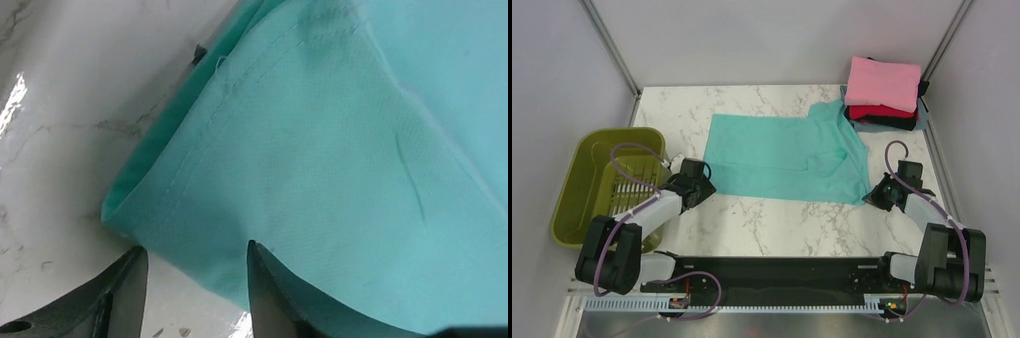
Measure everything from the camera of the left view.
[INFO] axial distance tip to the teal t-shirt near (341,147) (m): 0.044
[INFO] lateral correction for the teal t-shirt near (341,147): right
